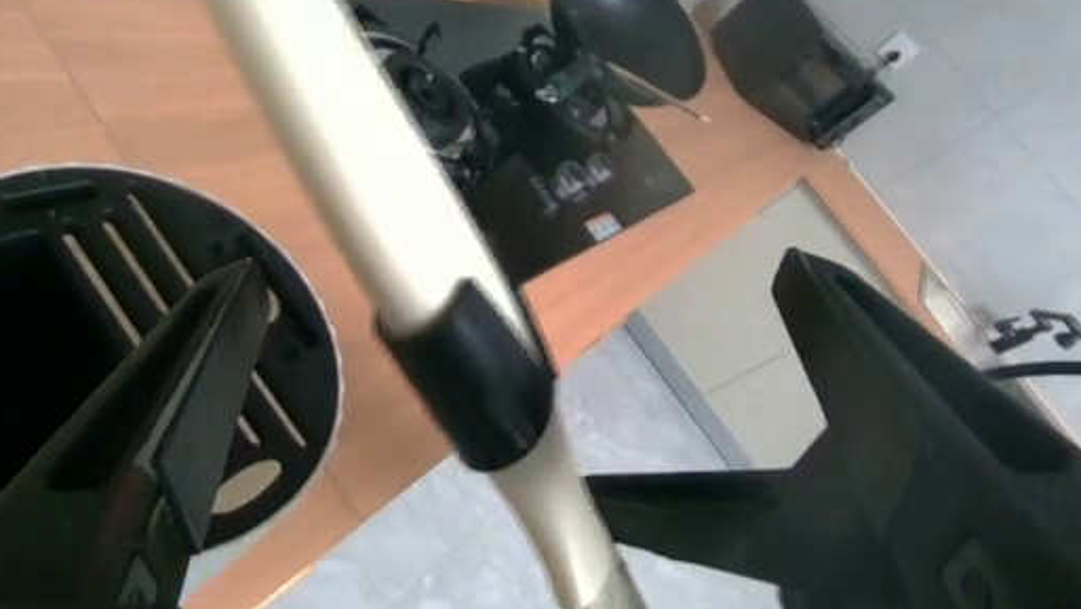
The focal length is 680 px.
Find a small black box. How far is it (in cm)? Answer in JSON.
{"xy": [810, 49], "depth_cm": 154.3}
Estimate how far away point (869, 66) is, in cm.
165.7
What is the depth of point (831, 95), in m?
1.671
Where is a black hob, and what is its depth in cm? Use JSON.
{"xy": [582, 186], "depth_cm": 91.3}
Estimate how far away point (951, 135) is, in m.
1.650
